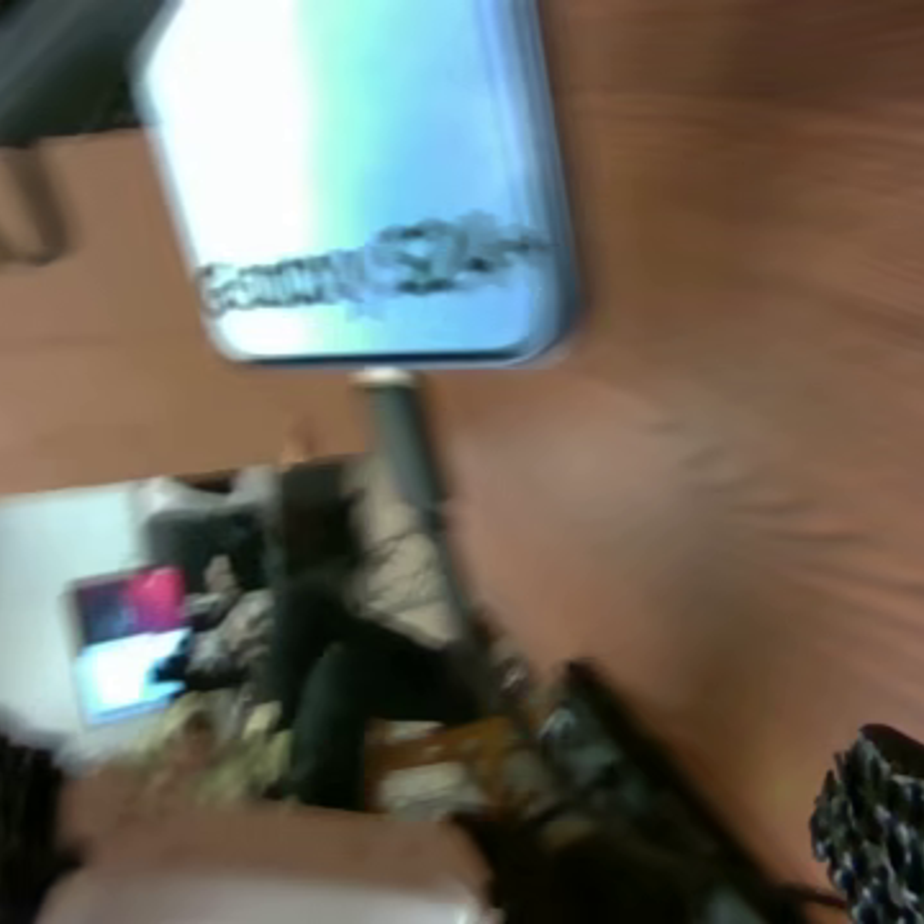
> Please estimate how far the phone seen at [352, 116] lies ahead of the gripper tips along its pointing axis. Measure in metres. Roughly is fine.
0.04 metres
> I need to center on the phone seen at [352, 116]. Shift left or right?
left
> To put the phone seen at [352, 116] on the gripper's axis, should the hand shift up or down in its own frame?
up
